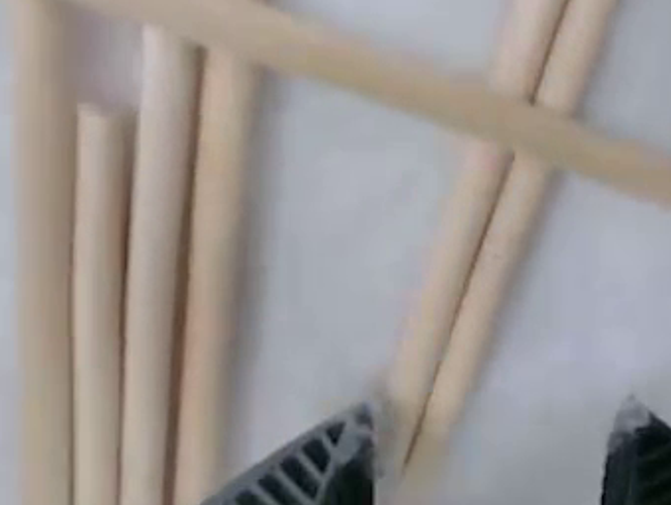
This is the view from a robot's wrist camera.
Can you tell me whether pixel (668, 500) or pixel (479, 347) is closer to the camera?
pixel (668, 500)
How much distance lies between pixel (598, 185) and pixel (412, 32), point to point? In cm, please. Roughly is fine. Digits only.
3
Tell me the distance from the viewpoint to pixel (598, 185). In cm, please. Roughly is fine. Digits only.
12
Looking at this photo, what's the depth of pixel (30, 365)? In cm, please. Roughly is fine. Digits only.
13
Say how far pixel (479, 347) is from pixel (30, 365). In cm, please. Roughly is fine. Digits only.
6
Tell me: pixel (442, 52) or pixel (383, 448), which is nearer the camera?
pixel (442, 52)
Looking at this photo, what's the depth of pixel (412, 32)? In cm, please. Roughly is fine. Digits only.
11
